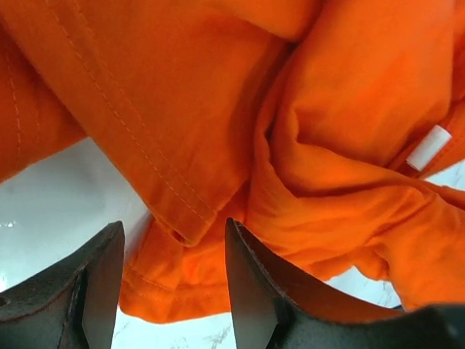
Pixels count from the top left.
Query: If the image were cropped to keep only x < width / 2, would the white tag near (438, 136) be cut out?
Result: yes
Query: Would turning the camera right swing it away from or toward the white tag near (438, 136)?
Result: toward
